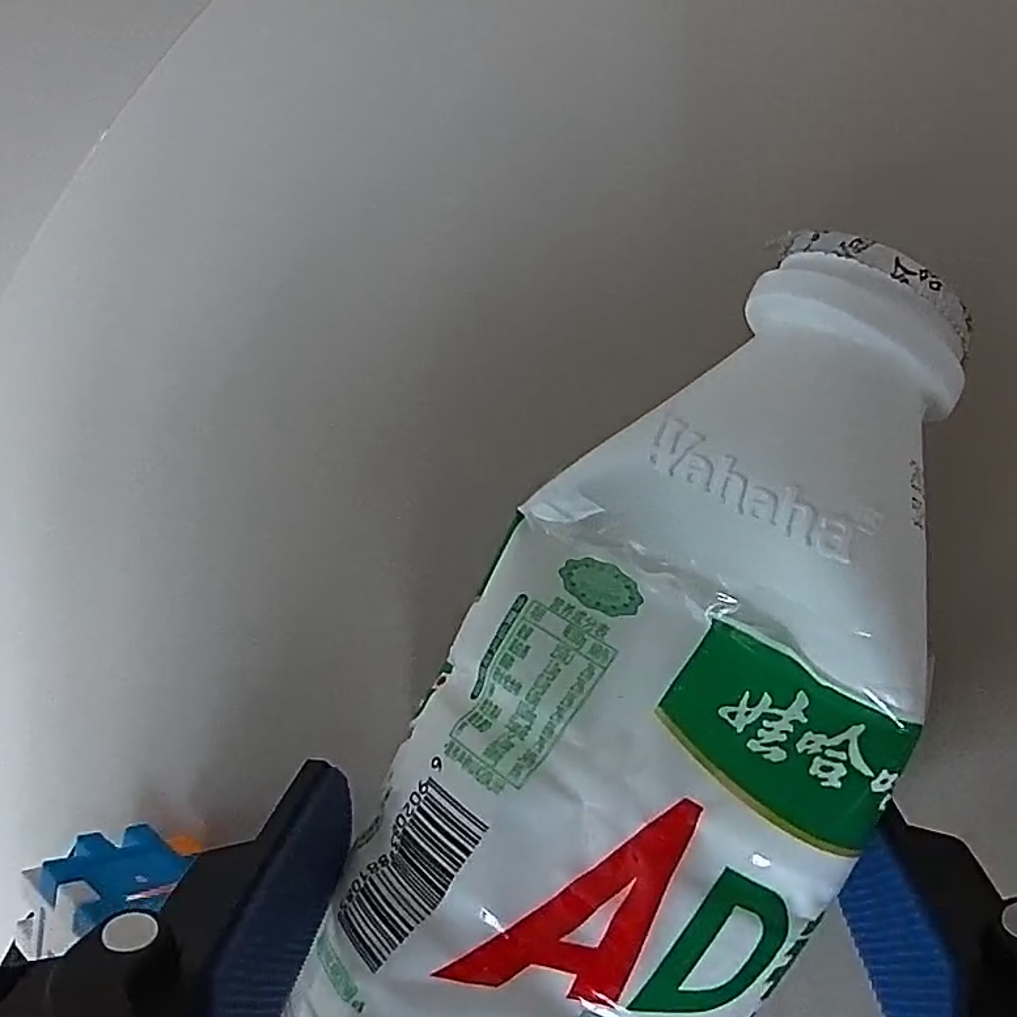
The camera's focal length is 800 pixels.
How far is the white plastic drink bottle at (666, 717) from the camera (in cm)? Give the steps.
Real span ≈ 5.5 cm
Edges: (466, 616), (873, 822)
Span in pixels = √((873 − 466)² + (822 − 616)²) = 456 px
Depth = focal length × real span ÷ span in pixels = 800 × 5.5 ÷ 456 = 9.6 cm
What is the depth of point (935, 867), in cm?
8.6
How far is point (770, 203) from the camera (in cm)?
14.4
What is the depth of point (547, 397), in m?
0.152
